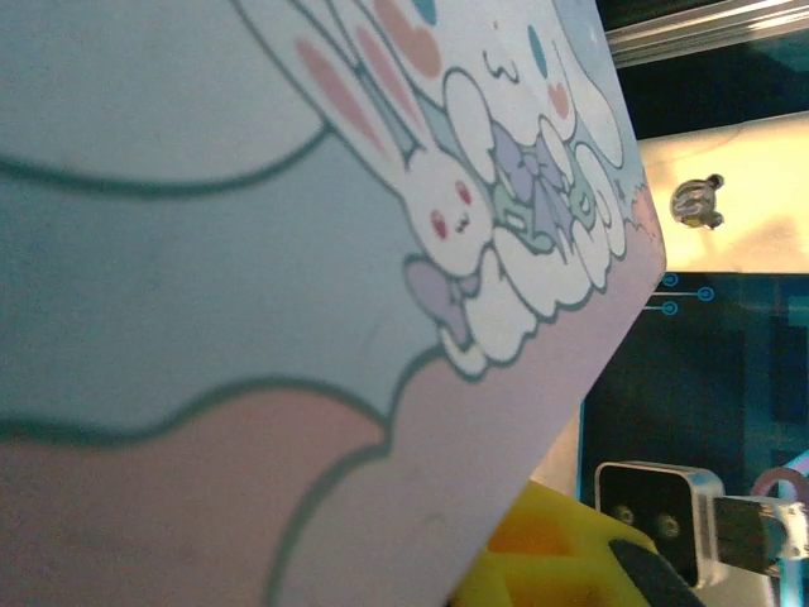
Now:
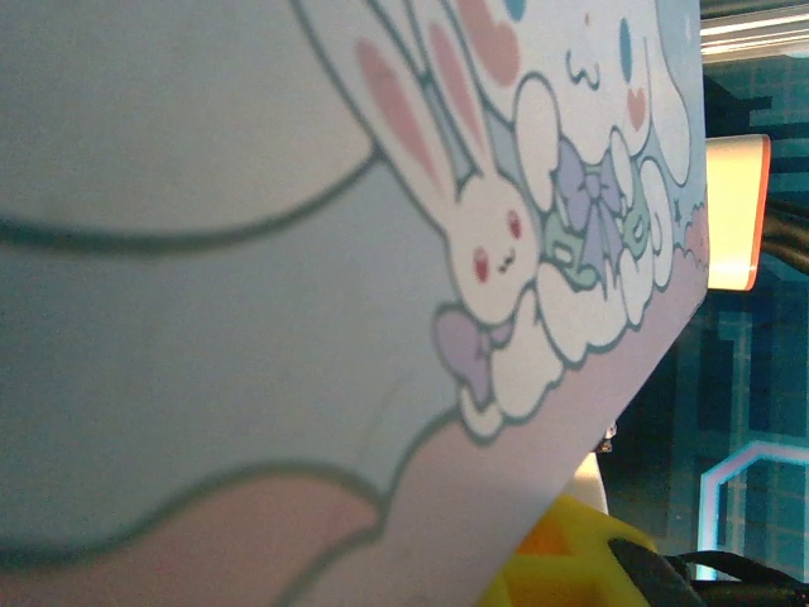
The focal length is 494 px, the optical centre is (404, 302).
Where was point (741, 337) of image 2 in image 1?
out of view
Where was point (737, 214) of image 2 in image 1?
[795, 195]
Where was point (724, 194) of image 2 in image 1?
[779, 175]
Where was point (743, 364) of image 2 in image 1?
out of view
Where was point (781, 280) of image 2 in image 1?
out of view
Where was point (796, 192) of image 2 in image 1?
out of view
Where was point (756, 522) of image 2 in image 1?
out of view
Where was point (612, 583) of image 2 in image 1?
on the gripper
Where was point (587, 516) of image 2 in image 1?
on the gripper
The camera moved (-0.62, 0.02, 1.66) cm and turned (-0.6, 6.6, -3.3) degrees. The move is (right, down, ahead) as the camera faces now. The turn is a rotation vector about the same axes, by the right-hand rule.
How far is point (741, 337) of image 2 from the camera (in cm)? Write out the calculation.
Match in image 1: out of view, so can't triangulate
Depth ≈ 56.4 cm
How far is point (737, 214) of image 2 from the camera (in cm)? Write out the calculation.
Match in image 1: (795, 195)
Lens distortion: small
With the camera's turn undone = (795, 195) rotated by (0.6, -6.6, 3.3) degrees = (716, 218)
Disparity in x = 716 - 737 = -21 px
Pixels from centre = 716 - 404 = 312 px
Depth = (focal length · move right - pixels from centre · move ahead) / disparity = (494 · (-0.62) - 312 · 1.66) / (-21) = (-306.28 - 517.92) / (-21) = -824.2 / (-21) = 39.2 cm
